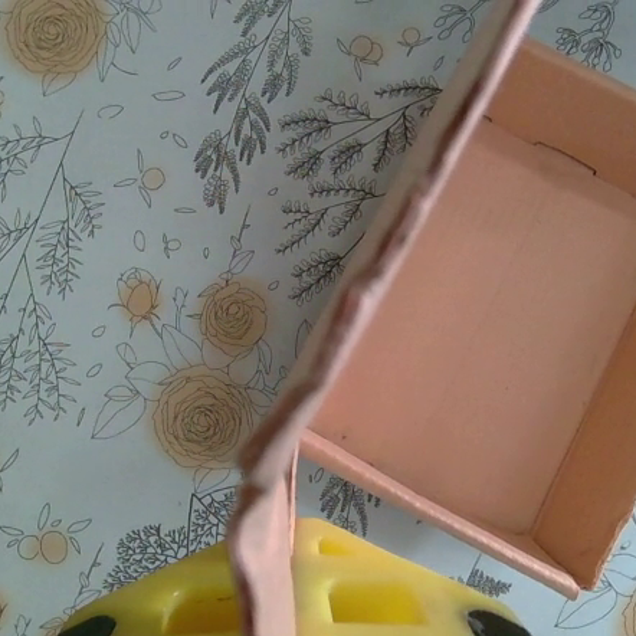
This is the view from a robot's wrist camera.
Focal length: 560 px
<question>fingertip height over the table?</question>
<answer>12.5 cm</answer>
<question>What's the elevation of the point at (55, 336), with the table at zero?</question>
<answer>0.0 cm</answer>
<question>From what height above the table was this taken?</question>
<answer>22.0 cm</answer>
